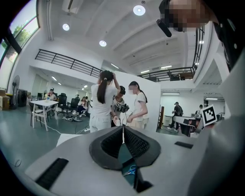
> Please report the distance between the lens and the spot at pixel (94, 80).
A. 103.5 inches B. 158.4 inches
B.
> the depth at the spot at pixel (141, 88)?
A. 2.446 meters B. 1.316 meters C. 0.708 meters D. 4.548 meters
A.
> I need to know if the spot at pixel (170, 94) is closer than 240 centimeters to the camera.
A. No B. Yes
A.
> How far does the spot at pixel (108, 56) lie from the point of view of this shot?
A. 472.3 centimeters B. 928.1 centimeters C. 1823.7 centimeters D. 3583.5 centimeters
A.
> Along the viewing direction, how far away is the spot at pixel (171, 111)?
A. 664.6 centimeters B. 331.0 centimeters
B.
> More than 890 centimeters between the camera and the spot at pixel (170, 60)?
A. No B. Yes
A.
